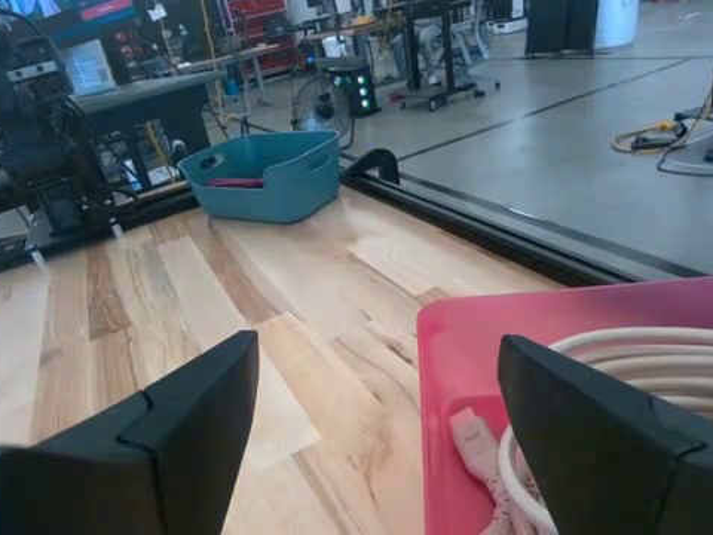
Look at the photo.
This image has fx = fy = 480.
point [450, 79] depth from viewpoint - 518.5 centimeters.
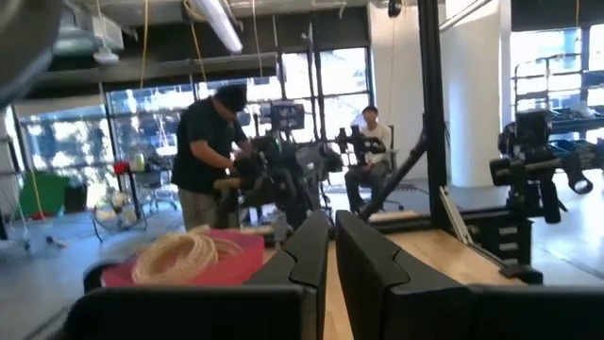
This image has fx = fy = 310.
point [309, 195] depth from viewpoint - 74.7 centimeters.
